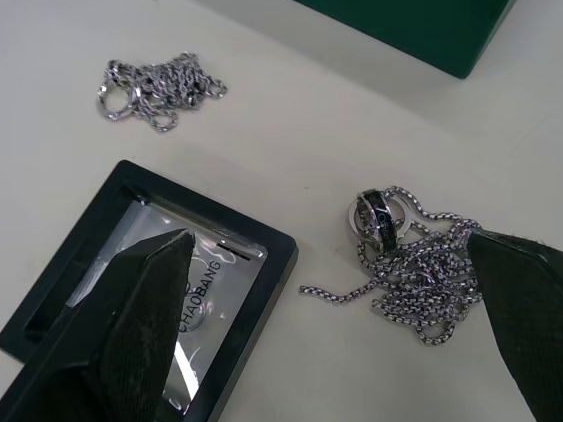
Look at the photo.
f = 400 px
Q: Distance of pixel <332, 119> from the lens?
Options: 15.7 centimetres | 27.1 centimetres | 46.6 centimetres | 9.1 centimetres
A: 15.7 centimetres
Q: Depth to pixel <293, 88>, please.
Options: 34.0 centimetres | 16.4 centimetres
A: 16.4 centimetres
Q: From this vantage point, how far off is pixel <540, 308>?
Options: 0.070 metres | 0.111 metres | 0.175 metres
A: 0.070 metres
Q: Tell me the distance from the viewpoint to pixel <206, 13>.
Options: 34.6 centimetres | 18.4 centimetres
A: 18.4 centimetres
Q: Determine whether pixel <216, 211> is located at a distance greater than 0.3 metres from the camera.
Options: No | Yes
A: No
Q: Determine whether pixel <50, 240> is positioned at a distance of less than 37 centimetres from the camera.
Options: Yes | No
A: Yes
